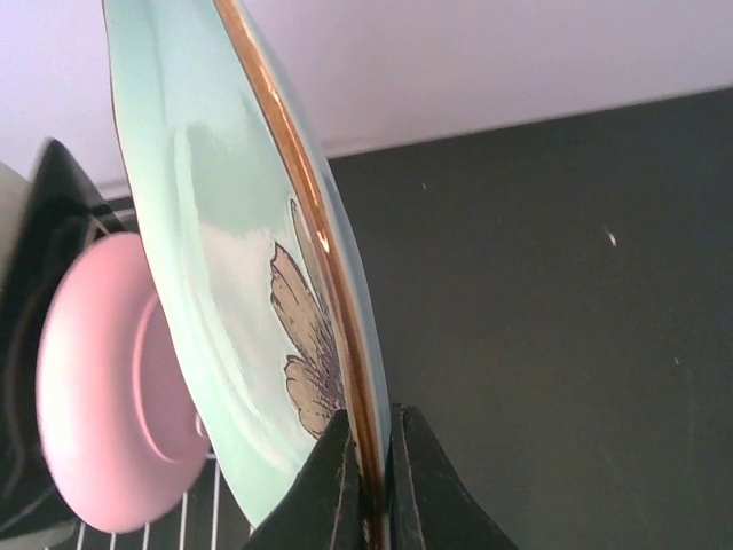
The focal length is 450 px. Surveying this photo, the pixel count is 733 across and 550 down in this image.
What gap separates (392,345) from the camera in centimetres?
39.8

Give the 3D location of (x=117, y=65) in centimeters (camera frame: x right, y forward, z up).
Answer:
(-7.8, 14.1, 6.7)

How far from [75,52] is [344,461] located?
416mm

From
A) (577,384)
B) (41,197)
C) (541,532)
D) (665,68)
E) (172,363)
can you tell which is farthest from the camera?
(665,68)

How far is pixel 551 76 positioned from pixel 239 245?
0.38 metres

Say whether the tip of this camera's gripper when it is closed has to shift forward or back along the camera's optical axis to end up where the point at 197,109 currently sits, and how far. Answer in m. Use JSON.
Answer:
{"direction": "forward", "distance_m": 0.035}

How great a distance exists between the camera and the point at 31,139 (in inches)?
17.21

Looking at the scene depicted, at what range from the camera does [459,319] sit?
39.4 cm

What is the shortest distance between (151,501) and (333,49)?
1.160 feet

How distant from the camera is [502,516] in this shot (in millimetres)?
333

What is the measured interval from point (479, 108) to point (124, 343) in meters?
0.37

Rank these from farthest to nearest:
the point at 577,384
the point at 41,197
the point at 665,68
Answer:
the point at 665,68 → the point at 577,384 → the point at 41,197

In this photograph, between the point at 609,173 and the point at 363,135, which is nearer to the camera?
the point at 609,173

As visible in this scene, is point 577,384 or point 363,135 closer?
point 577,384

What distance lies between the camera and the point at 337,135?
461mm

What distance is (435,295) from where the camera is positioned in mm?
407

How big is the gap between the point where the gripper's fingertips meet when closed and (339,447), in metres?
0.02

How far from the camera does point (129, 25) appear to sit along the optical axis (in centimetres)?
12.7

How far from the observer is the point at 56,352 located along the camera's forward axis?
22.9cm

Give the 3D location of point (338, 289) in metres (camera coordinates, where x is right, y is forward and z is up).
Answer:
(-0.004, 0.077, -0.002)

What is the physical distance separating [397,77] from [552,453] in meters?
0.34

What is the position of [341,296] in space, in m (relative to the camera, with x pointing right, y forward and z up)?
(-0.003, 0.078, -0.003)

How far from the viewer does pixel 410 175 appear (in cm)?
45.8

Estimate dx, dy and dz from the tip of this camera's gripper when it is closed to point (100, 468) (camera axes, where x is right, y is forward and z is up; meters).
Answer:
(-0.143, 0.141, -0.069)

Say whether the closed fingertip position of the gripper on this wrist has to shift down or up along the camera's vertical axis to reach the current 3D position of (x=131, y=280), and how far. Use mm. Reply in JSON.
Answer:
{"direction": "up", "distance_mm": 31}

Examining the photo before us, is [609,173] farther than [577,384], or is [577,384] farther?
[609,173]

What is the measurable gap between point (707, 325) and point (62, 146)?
48.0 cm
